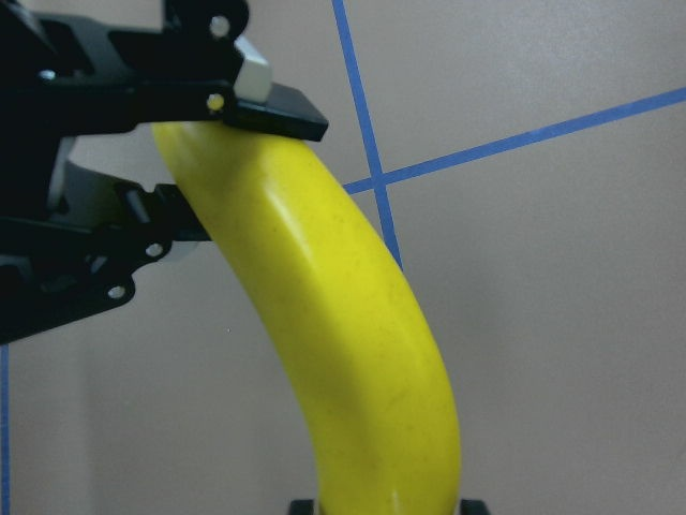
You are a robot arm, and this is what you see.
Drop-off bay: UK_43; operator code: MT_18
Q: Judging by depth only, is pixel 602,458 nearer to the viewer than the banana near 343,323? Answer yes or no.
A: No.
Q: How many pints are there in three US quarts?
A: 6 US pints
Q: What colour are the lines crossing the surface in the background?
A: The lines are blue.
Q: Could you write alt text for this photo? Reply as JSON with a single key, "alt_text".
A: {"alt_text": "A black gripper at the top end of a yellow banana above a grey surface marked with blue lines."}
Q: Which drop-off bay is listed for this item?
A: UK_43
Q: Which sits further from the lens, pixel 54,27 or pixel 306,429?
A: Pixel 306,429.
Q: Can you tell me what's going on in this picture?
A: A black mechanical gripper on the left is at the top end of a yellow banana, which stretches down to the bottom of the view. Behind it is a plain greyish surface crossed by straight blue lines.
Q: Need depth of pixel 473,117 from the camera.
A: 400 millimetres.
